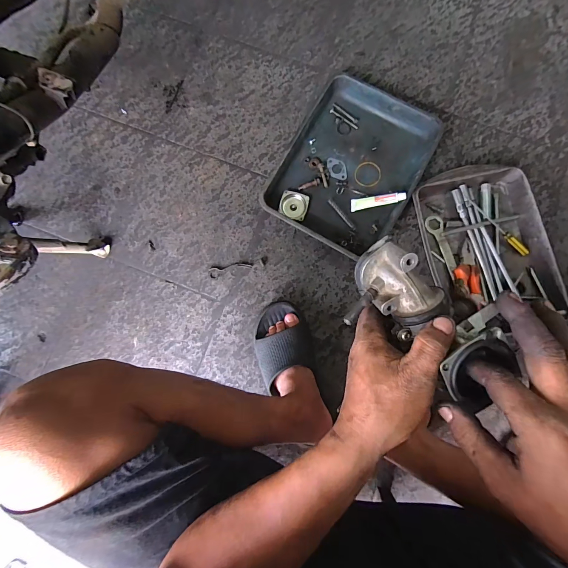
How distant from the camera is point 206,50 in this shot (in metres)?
0.721

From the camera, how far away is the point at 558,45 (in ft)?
2.391

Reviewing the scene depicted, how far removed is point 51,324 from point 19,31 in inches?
27.42

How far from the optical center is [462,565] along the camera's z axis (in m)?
0.351

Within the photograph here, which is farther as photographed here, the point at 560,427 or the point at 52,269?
the point at 52,269

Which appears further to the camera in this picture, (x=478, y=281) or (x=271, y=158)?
(x=271, y=158)

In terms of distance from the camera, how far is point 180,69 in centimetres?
71.6

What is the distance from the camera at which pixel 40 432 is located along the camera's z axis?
23.6 cm

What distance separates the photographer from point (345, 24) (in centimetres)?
74.3

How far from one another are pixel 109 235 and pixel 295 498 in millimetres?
634

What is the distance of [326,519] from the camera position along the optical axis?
252mm

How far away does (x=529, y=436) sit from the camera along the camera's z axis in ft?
0.626

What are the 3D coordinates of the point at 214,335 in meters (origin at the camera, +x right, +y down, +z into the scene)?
(-0.145, 0.107, 0.636)

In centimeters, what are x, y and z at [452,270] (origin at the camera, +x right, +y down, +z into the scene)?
(35.2, -2.8, 63.3)

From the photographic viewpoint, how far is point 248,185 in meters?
0.678

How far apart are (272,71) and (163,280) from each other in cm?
55.1

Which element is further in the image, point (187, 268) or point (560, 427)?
point (187, 268)

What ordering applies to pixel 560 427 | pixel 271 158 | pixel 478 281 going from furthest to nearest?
pixel 271 158
pixel 478 281
pixel 560 427

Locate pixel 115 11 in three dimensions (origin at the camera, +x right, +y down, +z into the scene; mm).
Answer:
(-277, -449, 499)

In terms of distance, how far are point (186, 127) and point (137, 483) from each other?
0.691 m

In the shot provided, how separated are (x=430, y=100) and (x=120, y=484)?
894mm

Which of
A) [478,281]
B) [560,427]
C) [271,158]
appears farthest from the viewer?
[271,158]

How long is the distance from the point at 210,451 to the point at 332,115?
698mm
